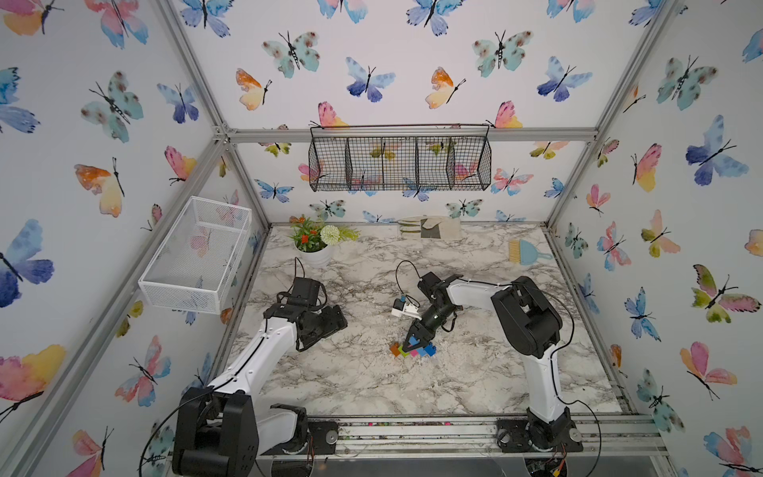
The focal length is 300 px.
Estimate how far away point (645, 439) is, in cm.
75.5
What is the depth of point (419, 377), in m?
0.853
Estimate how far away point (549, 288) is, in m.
1.044
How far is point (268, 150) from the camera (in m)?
1.014
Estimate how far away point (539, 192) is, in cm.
116.2
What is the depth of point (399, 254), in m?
1.143
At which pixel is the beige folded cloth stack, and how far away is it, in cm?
(447, 227), 122.6 cm
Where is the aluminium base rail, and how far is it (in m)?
(423, 439), 0.764 m
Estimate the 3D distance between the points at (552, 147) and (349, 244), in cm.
79.7
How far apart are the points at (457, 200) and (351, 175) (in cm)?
44.1
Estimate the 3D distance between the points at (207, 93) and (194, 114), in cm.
7.0
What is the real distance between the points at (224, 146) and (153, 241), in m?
0.431
